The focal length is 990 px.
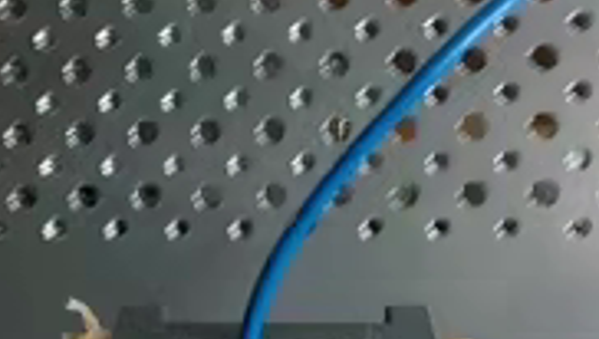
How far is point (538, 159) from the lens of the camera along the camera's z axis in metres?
0.29

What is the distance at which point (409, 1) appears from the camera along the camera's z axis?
301mm

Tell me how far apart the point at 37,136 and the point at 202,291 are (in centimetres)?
7.1

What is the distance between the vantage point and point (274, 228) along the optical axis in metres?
0.30

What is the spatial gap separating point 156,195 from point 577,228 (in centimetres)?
12.7

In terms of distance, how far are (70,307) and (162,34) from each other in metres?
0.09

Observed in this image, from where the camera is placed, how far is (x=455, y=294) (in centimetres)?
29.7

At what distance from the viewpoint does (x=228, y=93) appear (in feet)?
0.99

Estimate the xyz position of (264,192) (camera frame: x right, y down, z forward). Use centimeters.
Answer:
(-1.1, 0.7, 30.2)

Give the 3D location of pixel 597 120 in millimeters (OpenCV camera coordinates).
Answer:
(86, -14, 293)

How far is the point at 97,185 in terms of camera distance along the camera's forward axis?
0.31m

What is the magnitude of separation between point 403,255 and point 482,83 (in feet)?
0.18

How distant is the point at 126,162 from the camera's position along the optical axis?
0.31 m

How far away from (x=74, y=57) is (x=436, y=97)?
0.11 meters

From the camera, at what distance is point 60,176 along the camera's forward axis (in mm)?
308

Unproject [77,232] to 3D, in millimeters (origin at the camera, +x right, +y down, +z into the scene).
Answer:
(-70, 20, 308)

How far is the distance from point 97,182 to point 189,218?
3.1cm

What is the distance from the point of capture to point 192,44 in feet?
1.00
